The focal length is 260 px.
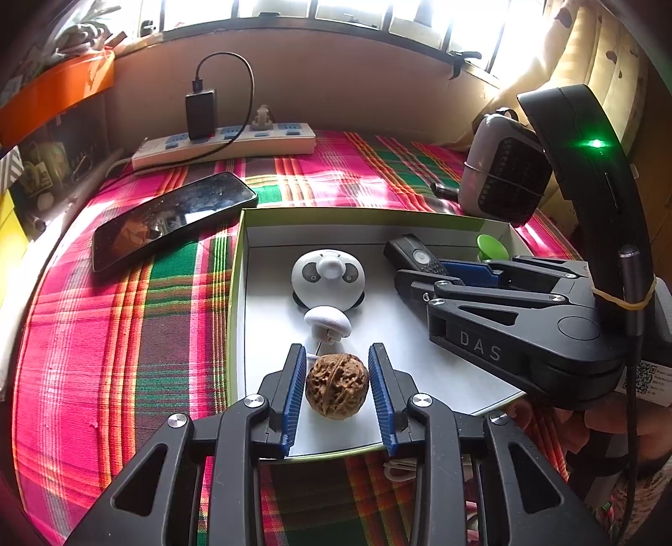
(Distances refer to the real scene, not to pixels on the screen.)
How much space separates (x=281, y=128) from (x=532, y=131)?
322mm

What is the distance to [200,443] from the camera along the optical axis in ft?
0.197

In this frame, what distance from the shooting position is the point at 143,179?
239 millimetres

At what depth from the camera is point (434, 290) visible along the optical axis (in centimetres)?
12.6

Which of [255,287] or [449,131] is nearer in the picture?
[255,287]

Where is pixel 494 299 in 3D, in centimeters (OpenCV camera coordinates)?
(6.6, 0.6, 9.3)

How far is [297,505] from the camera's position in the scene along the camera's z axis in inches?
3.46

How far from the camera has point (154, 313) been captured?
138 mm

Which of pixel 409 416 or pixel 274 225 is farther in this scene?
pixel 274 225

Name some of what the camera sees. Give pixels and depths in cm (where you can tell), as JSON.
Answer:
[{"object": "shallow white tray", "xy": [242, 319]}, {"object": "wrinkled brown walnut", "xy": [337, 391], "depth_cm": 10.2}]

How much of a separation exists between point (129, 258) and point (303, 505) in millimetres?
200

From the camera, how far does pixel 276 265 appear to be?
0.174 metres

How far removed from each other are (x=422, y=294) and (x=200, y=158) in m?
0.300

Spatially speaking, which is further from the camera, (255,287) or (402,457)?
(255,287)

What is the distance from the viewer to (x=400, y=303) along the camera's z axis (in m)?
0.171

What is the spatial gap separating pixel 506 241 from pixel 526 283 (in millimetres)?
106

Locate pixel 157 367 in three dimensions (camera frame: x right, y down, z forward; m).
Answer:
(-0.102, 0.047, 0.118)

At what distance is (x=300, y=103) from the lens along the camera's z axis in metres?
0.381
